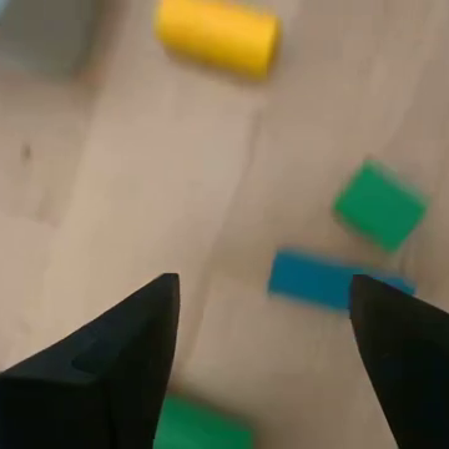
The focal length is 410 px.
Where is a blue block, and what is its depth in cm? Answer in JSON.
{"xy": [311, 278], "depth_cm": 20.8}
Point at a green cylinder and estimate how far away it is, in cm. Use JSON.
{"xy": [193, 428], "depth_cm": 21.1}
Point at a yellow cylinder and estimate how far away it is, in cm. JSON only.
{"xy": [225, 33], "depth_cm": 19.6}
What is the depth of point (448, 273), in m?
0.214
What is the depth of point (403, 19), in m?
0.211
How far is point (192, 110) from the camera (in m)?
0.223
